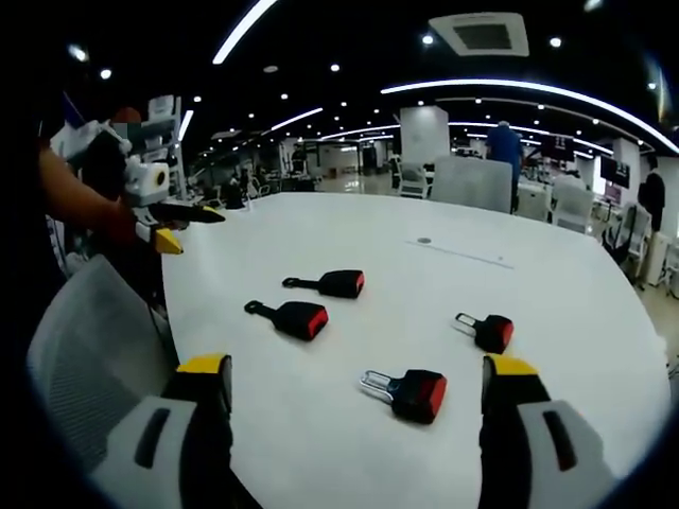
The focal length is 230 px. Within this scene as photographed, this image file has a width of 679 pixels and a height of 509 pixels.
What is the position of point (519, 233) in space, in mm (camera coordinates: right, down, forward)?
(583, -89, 596)

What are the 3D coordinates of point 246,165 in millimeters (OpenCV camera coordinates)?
(-2904, -2701, 5564)

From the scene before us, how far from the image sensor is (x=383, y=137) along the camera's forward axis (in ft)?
18.41

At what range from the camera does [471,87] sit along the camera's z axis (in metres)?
3.22

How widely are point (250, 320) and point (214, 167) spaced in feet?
21.41

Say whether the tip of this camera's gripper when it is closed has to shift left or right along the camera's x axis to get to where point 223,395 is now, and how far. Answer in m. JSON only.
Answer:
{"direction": "left", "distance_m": 0.058}

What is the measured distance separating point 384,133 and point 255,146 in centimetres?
377.4

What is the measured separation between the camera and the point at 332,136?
5893 millimetres

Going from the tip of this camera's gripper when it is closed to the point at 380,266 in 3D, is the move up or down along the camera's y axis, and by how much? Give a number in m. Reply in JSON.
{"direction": "up", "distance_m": 0.048}

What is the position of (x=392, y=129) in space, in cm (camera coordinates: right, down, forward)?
(124.2, -367.0, 547.7)

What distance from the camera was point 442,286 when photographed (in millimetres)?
373

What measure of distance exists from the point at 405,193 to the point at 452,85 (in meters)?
3.22

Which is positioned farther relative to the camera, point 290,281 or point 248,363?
point 290,281

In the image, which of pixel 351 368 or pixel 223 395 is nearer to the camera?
pixel 223 395

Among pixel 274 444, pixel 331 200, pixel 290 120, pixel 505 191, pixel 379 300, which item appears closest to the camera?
pixel 274 444

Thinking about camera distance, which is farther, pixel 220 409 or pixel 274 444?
pixel 274 444

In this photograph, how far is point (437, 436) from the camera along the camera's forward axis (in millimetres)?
146

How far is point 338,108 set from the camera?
5227mm

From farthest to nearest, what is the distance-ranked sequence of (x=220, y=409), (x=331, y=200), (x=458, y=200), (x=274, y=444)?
(x=331, y=200), (x=458, y=200), (x=274, y=444), (x=220, y=409)

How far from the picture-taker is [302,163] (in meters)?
5.85

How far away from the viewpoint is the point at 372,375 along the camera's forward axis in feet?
0.74

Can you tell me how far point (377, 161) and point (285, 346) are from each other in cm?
626.2

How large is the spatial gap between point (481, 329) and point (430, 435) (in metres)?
0.15

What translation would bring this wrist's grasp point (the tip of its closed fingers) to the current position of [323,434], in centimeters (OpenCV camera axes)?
(-2.7, 10.2, 3.7)

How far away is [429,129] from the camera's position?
459.5cm

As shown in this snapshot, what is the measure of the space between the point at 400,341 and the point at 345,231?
1.559ft

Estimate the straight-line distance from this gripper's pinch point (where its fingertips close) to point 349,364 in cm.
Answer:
13.3
